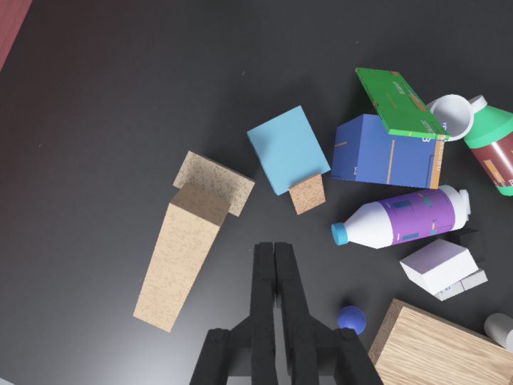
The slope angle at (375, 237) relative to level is 36°.
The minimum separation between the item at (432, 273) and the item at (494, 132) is 4.0 inches.
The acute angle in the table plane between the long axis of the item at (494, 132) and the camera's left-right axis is 53°.
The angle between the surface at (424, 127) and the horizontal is 53°.
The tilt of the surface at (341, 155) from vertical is 0°.
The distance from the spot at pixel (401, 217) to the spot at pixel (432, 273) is 3.4 inches.
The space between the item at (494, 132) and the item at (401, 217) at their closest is 2.4 inches.
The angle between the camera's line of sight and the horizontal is 86°.
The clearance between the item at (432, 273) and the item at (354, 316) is 3.5 inches.
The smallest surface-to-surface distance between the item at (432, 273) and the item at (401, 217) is 0.8 inches.
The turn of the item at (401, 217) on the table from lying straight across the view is 14°.
